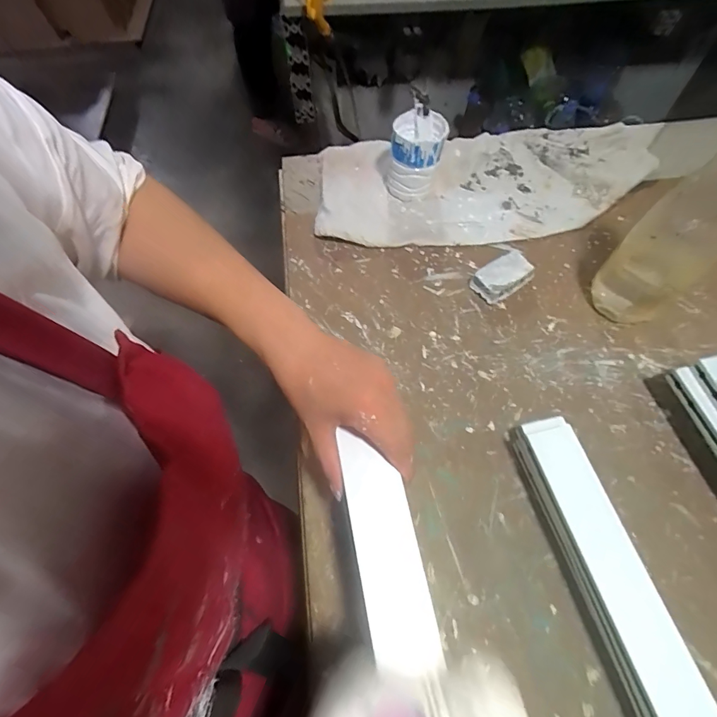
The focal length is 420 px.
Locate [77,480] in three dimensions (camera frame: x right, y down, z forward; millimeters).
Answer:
(-106, 46, 160)

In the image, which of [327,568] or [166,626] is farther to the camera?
[327,568]

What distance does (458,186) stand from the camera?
1.892ft

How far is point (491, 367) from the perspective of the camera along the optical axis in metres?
0.441

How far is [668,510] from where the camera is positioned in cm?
37.3

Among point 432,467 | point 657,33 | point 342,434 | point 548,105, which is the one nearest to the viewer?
point 342,434

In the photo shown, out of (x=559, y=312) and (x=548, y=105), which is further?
(x=548, y=105)

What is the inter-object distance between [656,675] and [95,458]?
1.174 ft

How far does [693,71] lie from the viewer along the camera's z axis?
1189 mm

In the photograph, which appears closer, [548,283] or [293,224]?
[548,283]

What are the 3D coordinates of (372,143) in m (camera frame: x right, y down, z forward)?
(0.021, -0.327, 0.641)

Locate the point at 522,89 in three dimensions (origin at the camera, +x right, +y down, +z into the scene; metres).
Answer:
(0.511, -0.839, 1.315)

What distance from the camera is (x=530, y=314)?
0.471 metres

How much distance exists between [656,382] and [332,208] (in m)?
0.417

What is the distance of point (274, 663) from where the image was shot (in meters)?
0.349

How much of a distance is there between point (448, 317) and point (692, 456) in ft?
0.860

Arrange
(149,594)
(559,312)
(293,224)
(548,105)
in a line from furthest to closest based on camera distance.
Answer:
1. (548,105)
2. (293,224)
3. (559,312)
4. (149,594)

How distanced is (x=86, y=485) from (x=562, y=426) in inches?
13.67

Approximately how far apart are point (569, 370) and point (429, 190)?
300 millimetres

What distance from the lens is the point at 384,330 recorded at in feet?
1.529

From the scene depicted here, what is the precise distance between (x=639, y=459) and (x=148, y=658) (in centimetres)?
41.8

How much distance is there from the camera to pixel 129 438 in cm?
17.9

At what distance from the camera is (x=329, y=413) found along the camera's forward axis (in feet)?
0.960
